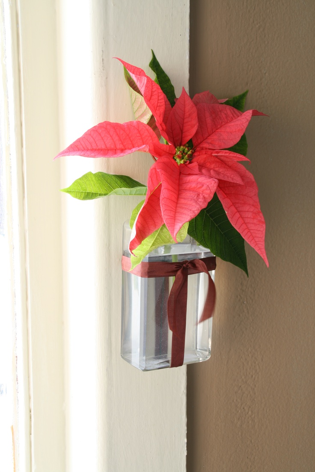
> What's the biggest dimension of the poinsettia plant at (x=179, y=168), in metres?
about 0.239 metres
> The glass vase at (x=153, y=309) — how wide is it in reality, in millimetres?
about 95 millimetres
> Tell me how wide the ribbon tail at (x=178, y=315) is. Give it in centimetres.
about 1.9 centimetres
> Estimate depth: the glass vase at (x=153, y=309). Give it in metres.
about 0.578 metres
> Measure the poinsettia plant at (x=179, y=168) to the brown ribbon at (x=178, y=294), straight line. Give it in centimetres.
about 13.2 centimetres
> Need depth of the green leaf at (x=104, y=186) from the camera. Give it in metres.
about 0.564 metres
